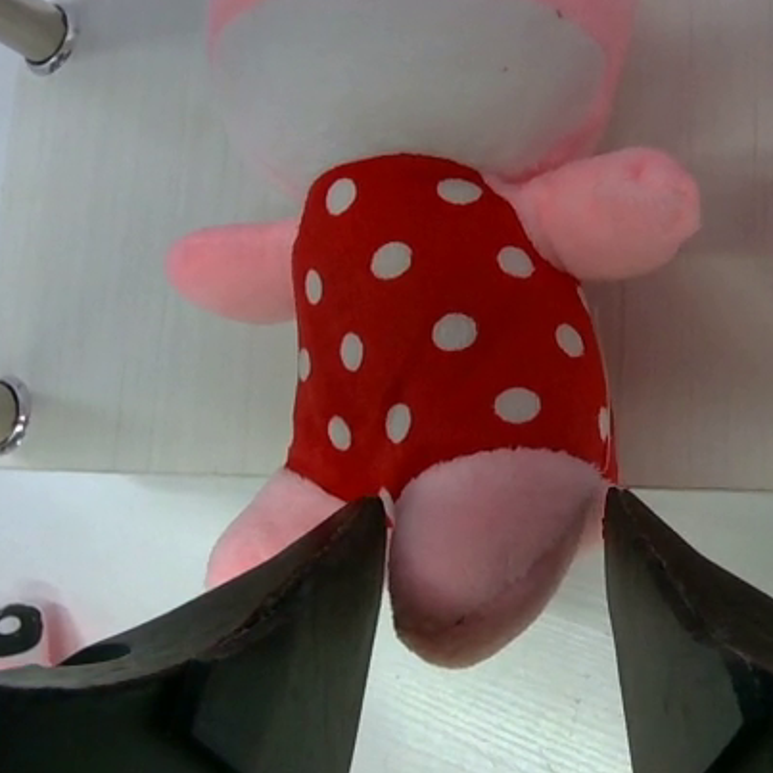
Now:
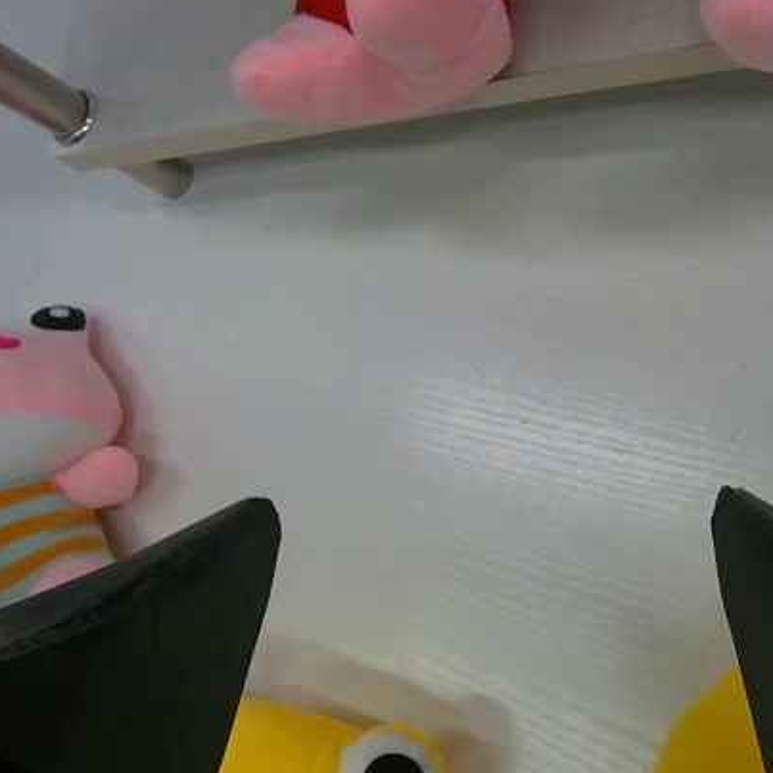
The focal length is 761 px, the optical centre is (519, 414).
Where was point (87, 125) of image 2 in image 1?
[20, 425]
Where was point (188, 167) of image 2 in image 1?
hidden
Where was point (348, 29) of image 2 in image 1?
hidden
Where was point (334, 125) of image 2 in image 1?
hidden
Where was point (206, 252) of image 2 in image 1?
[185, 540]
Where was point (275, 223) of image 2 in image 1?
hidden
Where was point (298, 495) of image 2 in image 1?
out of view
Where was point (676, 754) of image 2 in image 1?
out of view
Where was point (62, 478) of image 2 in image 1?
out of view
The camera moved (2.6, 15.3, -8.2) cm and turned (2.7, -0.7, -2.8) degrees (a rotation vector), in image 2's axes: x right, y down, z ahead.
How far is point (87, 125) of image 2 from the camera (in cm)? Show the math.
Match in image 1: (20, 425)
Lens distortion: small
Corrected for the turn = (20, 425) rotated by (-2.7, 0.7, 2.8) degrees = (32, 437)
Disparity in y = 437 - 125 = 312 px
Pixels from centre = 437 - 414 = 23 px
Depth = (focal length * move down - pixels from centre * move ahead) / disparity = (761 * 15.3 - 23 * (-8.2)) / 312 = (11643.3 - (-188.6)) / 312 = 11831.9 / 312 = 37.9 cm
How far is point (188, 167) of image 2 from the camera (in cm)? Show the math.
Match in image 1: hidden, so can't triangulate
Estimated depth: about 42.8 cm
